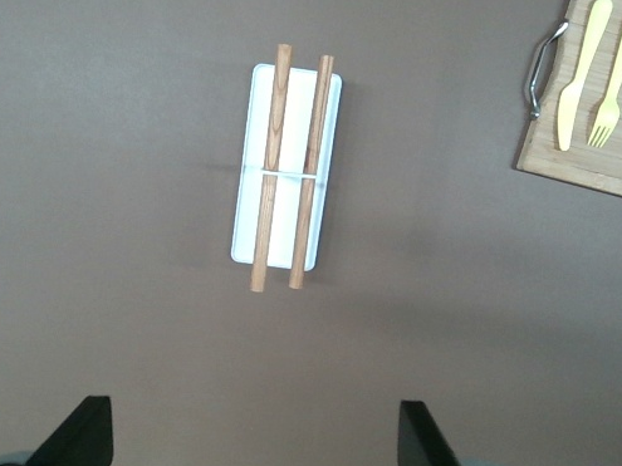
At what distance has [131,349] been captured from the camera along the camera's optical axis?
62.2cm

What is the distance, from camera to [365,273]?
0.627 m

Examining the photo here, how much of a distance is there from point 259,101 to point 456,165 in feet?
0.834

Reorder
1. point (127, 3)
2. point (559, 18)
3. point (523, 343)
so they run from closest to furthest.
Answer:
point (127, 3) → point (559, 18) → point (523, 343)

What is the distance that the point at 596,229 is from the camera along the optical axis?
63.7 centimetres

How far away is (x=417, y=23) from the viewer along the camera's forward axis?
0.585 metres

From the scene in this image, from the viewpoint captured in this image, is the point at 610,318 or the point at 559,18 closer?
the point at 559,18

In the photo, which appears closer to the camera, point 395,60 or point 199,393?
point 395,60

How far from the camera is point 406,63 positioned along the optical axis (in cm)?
59.1

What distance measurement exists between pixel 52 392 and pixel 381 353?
1.445 ft

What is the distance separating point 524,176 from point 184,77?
43.6 centimetres

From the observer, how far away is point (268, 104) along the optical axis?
0.573m

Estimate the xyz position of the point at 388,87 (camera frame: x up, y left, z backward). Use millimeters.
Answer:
(175, -93, -594)

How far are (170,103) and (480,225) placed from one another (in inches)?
16.26

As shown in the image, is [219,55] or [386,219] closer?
[219,55]

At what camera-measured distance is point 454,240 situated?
2.060 feet

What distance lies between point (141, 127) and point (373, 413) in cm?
47.8

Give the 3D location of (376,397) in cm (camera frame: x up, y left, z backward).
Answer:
(-22.1, -8.7, -65.3)

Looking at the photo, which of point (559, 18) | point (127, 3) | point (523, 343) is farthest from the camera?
point (523, 343)

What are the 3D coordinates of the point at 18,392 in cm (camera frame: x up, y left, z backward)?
(-21.2, 39.0, -62.0)

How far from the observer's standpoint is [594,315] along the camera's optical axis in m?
0.654

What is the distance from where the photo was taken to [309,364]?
64.0 centimetres

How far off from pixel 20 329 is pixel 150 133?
1.007 ft
